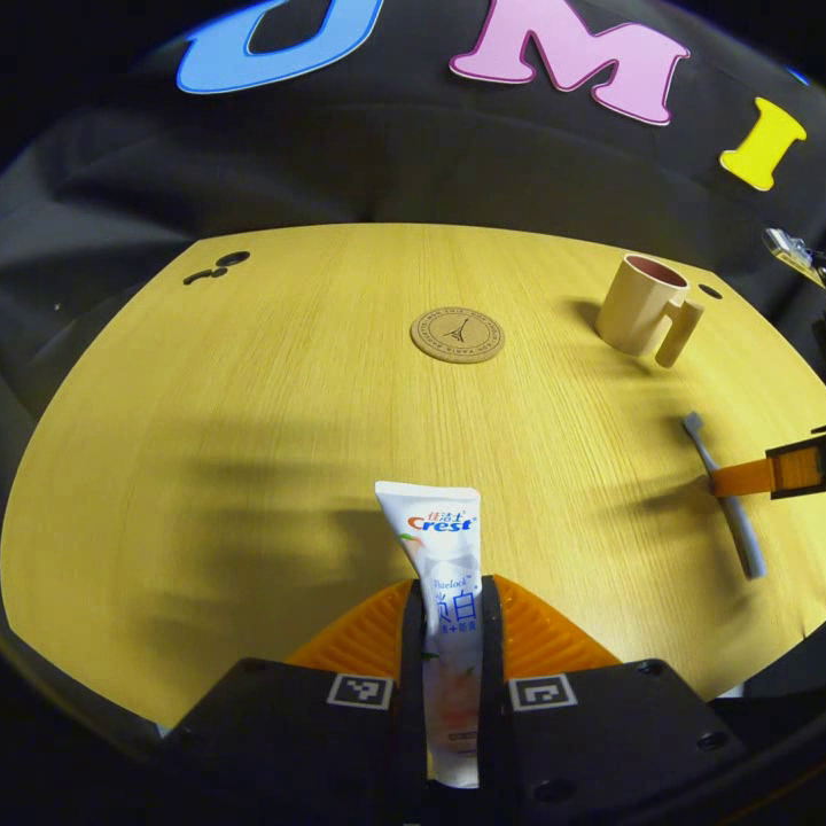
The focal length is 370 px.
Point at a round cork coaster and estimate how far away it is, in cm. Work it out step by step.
Position in the image: (458, 335)
Opposite edges: (411, 335), (504, 335)
Apparent size = 504 − 411 = 93 px
Physical size ≈ 9.1 cm
Distance from the camera = focal length × physical size ÷ apparent size = 370 × 9.1 ÷ 93 = 36.2 cm
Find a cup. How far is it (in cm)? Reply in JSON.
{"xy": [638, 305], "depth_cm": 31.6}
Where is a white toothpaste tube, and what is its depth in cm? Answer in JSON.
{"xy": [444, 550], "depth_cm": 13.2}
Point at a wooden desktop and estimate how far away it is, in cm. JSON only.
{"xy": [240, 459], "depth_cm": 22.9}
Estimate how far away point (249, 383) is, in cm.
27.5
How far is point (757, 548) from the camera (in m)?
0.211
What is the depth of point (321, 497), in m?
0.222
